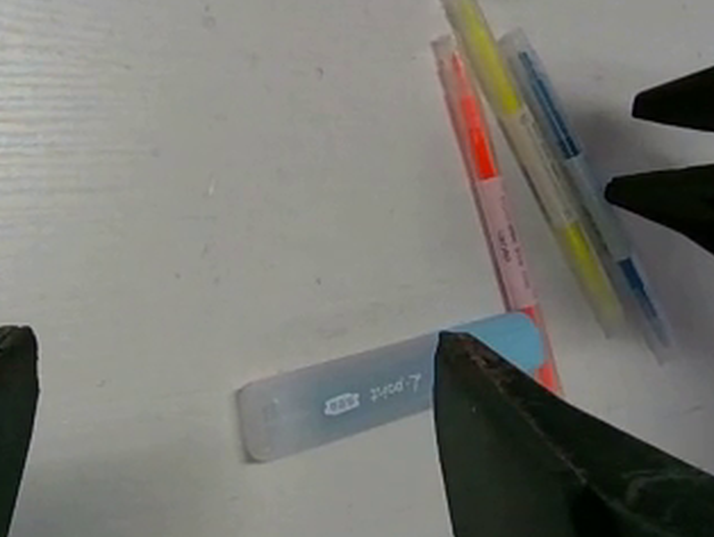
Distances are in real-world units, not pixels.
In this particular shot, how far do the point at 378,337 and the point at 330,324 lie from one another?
0.020 meters

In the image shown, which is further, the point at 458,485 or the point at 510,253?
the point at 510,253

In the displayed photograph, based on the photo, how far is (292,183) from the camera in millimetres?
274

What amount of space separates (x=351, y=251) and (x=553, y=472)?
0.200 metres

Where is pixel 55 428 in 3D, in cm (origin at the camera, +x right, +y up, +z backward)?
(-7.7, -4.1, -22.3)

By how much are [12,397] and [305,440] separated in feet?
0.448

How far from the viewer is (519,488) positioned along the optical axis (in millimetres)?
101

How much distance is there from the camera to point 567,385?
351mm

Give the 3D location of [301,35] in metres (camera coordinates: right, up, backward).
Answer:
(-0.018, 0.073, -0.279)

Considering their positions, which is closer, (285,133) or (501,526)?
(501,526)

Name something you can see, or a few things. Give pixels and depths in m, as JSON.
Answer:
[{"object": "sticks", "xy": [530, 162], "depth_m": 0.340}, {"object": "blue tube", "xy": [337, 403], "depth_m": 0.265}]

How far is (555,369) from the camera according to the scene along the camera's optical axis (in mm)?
342

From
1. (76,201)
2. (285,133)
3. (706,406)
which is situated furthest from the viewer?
(706,406)

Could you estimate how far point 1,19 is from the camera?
0.719ft

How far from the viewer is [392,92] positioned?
30.2 centimetres

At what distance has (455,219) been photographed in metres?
0.318

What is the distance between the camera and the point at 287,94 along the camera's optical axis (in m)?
0.275

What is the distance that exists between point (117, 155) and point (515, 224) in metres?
0.158
